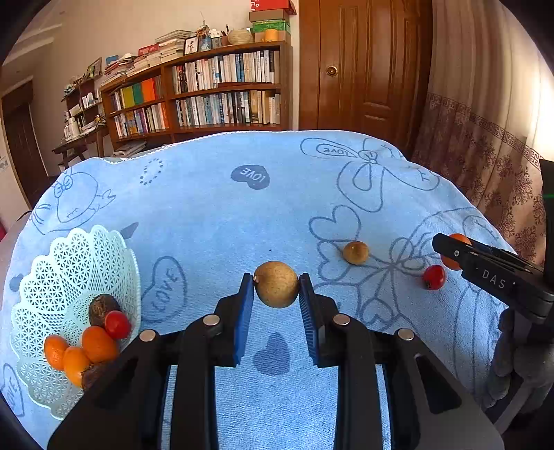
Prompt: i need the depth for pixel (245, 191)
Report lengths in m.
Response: Approximately 0.318 m.

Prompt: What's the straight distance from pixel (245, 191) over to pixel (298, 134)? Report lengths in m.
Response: Approximately 0.234 m.

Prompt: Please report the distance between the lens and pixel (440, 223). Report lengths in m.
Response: Approximately 0.260 m.

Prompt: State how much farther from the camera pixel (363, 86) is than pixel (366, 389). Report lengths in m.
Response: Approximately 0.999 m.

